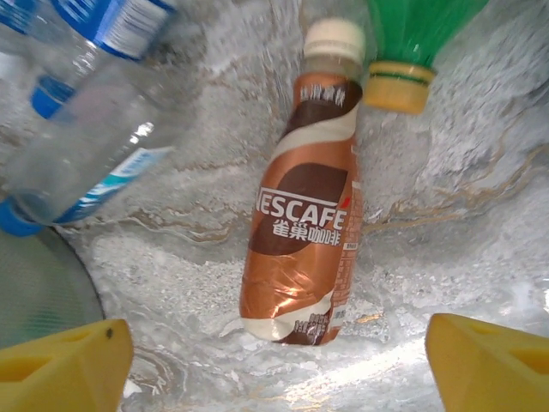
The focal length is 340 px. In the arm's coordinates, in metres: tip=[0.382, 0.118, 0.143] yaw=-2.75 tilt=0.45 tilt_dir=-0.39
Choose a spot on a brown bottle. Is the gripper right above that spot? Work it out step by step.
Brown bottle: at (301, 233)
Where the gripper would land: (326, 263)
Offset right in the image ≈ -0.011 m
Offset up in the image ≈ 0.014 m
Image right, in the arm's axes = (cos(yaw), sin(yaw)) = (cos(-2.75), sin(-2.75)) = (-0.924, -0.382)
Image up, in the arm's axes = (-sin(yaw), cos(yaw)) = (0.382, -0.924)
Move = offset right * image right + offset up * image up = -0.011 * (-0.924, -0.382) + 0.014 * (0.382, -0.924) = (0.016, -0.009) m
Target = tip + move = (0.382, 0.118) + (0.016, -0.009) = (0.398, 0.109) m
Length of the move = sqrt(0.016^2 + (-0.009)^2) = 0.018 m
Lined up (within 0.02 m)? 0.018 < 0.02, so yes
